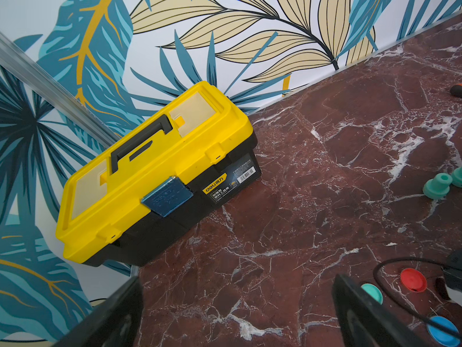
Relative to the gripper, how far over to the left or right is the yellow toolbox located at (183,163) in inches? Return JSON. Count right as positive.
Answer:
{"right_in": -3.4}
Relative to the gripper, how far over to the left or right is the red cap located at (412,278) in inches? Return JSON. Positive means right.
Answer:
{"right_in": 9.2}
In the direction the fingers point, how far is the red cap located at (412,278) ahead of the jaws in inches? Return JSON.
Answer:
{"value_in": 4.3}
